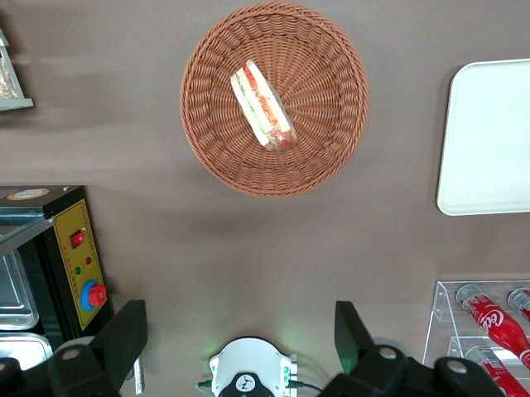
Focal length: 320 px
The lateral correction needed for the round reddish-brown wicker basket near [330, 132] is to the right.
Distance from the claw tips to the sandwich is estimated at 346 millimetres.
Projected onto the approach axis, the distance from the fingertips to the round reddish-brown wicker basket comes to 405 millimetres.
